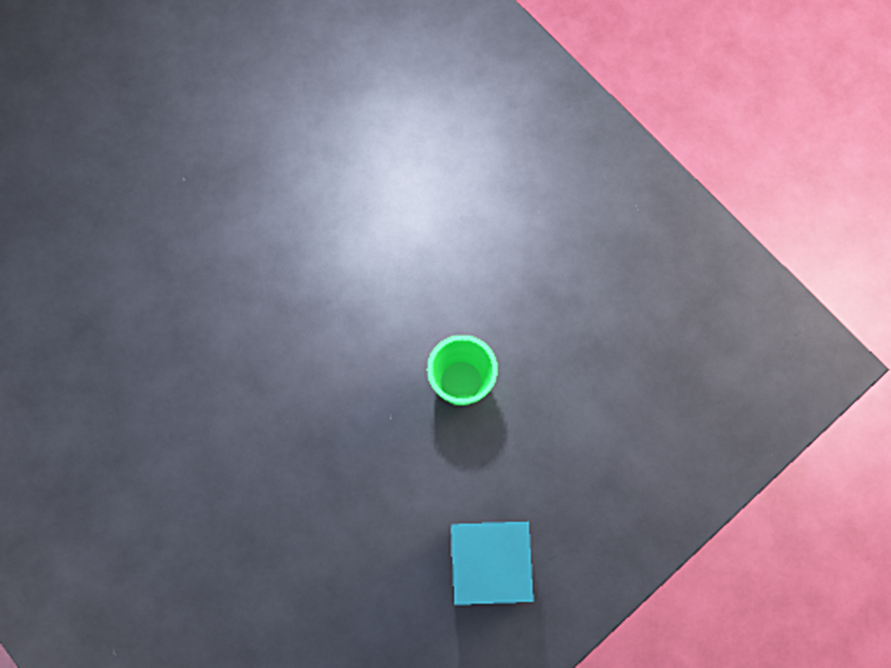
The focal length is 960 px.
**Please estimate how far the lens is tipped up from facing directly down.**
15°

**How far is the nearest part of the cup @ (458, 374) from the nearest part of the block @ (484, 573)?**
99 millimetres

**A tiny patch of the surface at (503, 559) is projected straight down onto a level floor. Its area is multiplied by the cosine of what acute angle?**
0°

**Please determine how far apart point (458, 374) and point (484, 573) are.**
183 millimetres

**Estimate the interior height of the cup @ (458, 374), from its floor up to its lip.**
51 millimetres

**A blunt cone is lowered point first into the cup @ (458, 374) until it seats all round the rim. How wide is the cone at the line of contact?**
51 millimetres

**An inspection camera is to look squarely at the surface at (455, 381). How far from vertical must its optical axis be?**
0°

